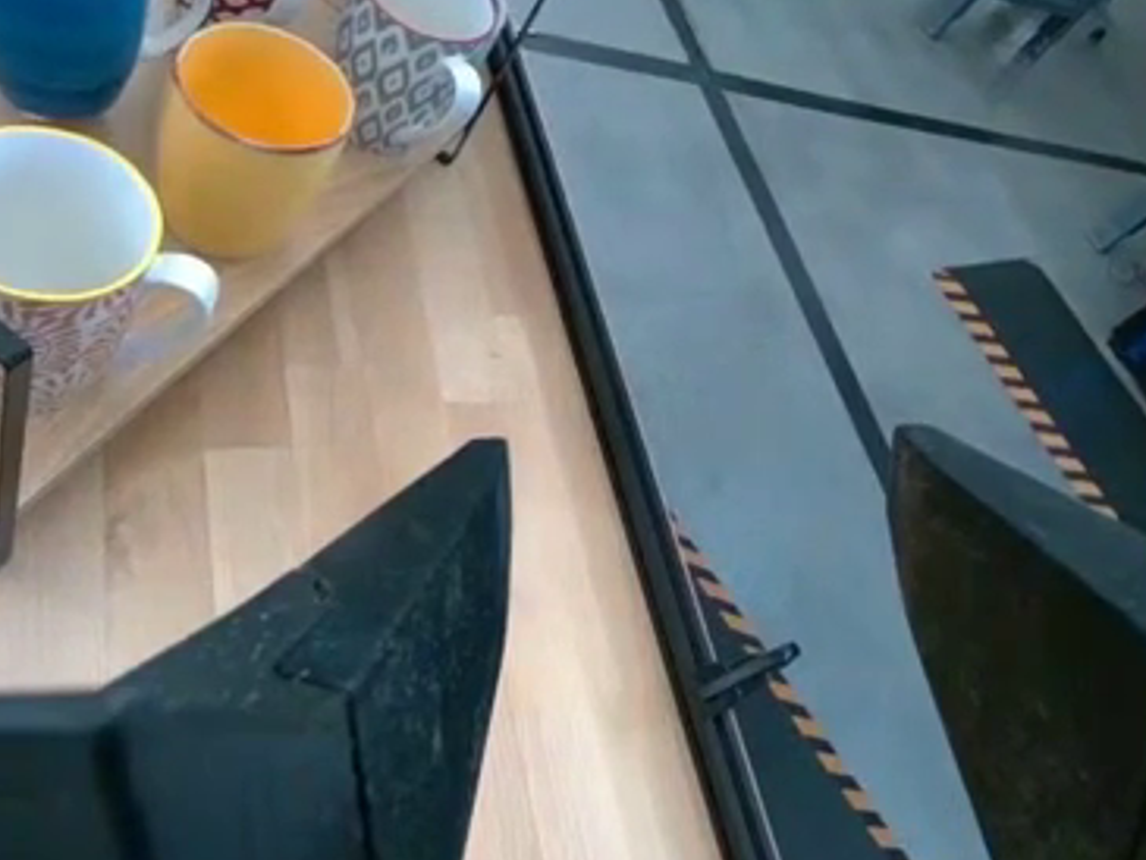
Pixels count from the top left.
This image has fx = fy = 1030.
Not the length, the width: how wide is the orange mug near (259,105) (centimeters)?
7.9 centimeters
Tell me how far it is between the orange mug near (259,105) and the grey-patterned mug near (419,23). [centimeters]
10.7 centimeters
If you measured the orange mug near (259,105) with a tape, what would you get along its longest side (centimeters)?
11.6 centimeters
